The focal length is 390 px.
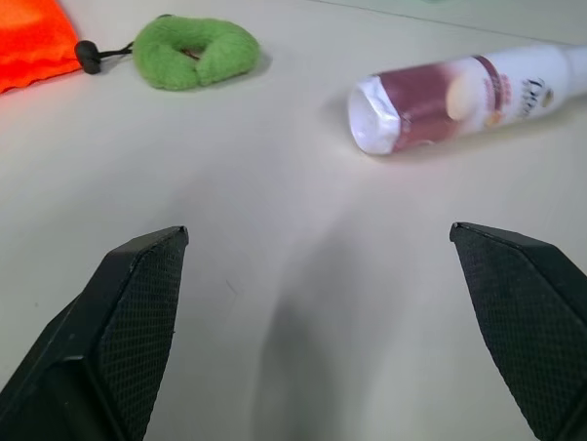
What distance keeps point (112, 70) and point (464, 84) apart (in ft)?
0.678

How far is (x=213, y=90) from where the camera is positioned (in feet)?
0.745

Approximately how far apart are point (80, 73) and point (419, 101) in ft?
0.674

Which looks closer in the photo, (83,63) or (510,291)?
(510,291)

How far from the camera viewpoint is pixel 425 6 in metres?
0.313

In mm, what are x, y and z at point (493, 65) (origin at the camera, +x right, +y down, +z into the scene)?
(96, -74, 186)

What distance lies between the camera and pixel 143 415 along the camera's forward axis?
0.224ft

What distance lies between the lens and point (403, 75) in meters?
0.179

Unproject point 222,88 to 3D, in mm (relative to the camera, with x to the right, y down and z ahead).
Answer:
(-42, -79, 229)

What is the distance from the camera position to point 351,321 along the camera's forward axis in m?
0.136

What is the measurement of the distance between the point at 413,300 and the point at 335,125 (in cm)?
10.8

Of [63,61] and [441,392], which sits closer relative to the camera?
[441,392]

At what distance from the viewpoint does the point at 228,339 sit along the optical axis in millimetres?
129

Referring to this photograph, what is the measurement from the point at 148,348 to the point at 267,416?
59 mm

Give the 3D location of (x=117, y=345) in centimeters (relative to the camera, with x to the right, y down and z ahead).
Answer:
(-2.8, 2.0, 6.1)

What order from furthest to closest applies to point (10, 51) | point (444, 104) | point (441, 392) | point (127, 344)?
point (10, 51)
point (444, 104)
point (441, 392)
point (127, 344)

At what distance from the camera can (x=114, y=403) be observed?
0.196ft

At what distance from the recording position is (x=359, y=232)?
0.161 meters

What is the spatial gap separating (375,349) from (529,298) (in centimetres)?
6.6

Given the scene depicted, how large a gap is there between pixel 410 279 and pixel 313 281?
0.036 m

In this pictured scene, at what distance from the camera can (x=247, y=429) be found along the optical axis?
0.368 feet

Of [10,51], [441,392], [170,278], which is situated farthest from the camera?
[10,51]
